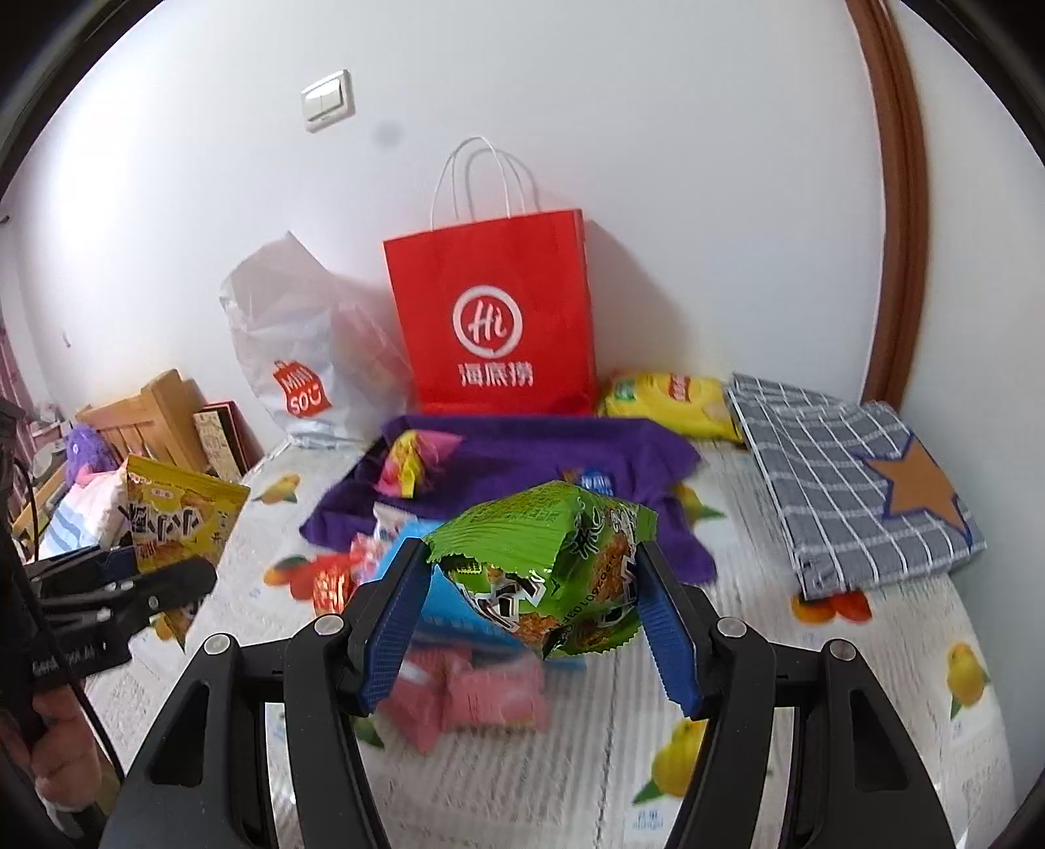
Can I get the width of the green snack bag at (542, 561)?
59 mm

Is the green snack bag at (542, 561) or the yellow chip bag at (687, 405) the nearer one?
the green snack bag

